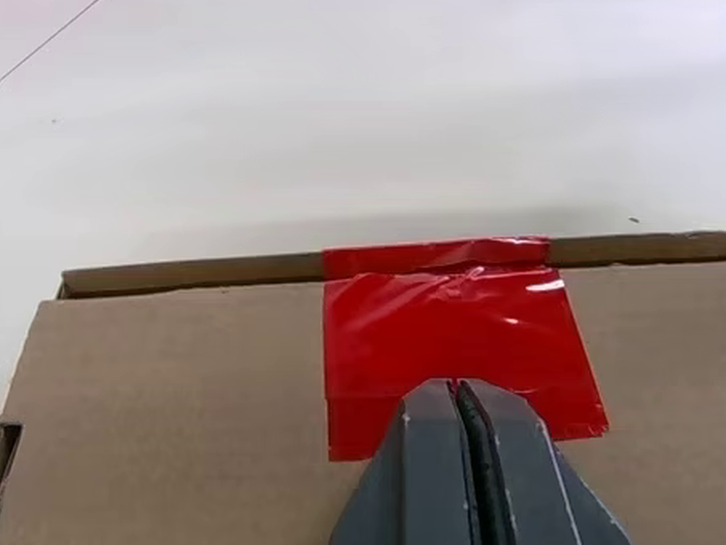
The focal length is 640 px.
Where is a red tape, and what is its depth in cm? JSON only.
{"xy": [459, 331], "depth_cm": 11.6}
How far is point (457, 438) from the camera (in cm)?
7.1
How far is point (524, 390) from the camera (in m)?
0.109
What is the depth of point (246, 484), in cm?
9.8
